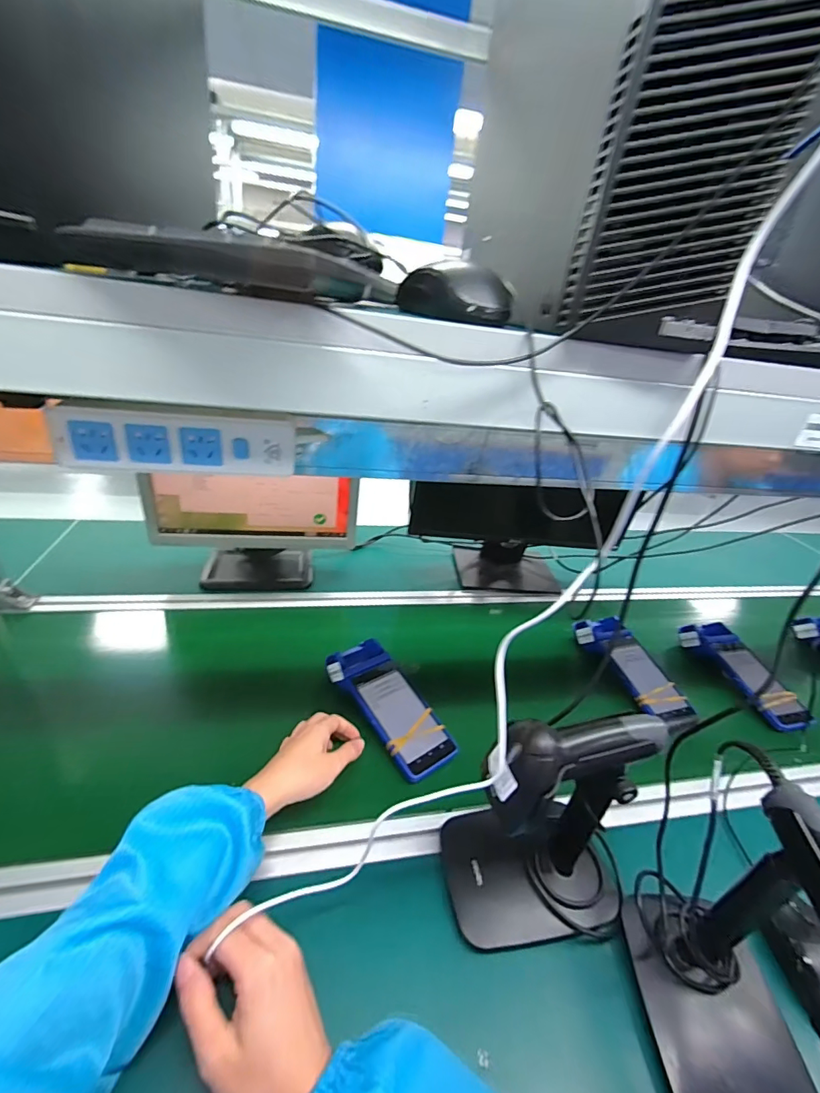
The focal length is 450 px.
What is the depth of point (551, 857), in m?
0.365
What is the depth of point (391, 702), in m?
0.609
